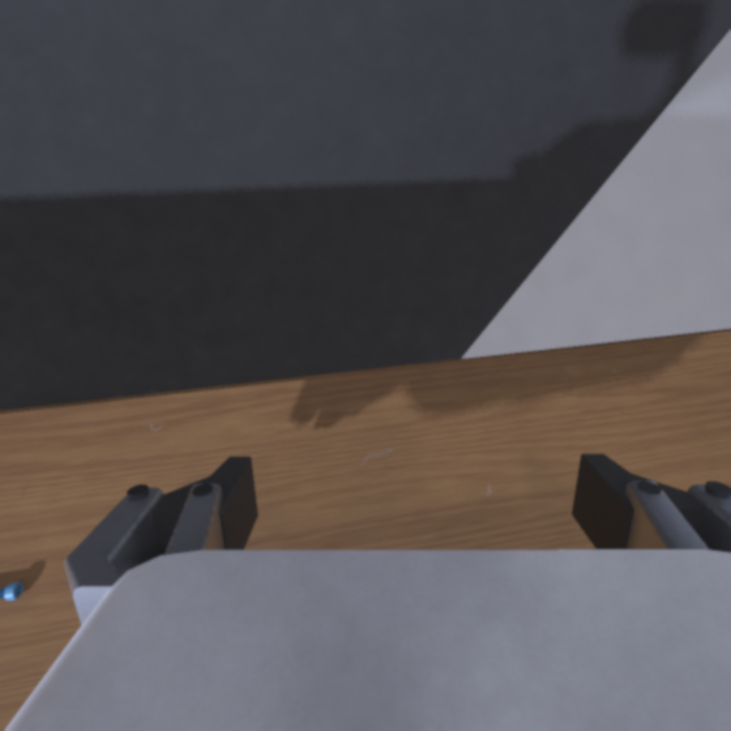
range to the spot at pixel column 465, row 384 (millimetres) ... 166
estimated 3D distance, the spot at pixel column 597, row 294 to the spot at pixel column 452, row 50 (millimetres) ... 1067
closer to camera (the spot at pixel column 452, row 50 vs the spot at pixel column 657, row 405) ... spot at pixel column 657, row 405
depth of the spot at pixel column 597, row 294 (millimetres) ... 1232
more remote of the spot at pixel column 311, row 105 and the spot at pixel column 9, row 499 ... spot at pixel column 311, row 105
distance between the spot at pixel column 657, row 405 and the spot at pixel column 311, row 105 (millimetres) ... 369
